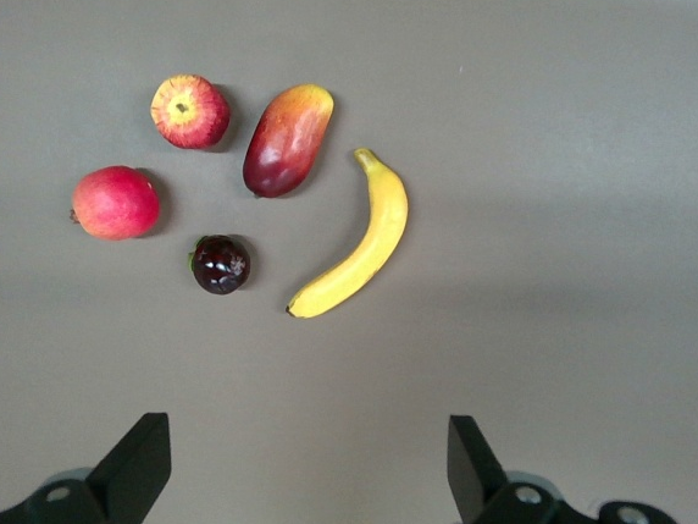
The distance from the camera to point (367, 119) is 19.4 in.
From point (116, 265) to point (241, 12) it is 11.9 in.
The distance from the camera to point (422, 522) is 22.8 in.
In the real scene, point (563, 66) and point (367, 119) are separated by 8.1 in, point to point.
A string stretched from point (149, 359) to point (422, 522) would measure 15.1 in.
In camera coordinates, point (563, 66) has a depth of 19.0 in.
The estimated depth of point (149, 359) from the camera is 21.4 in.
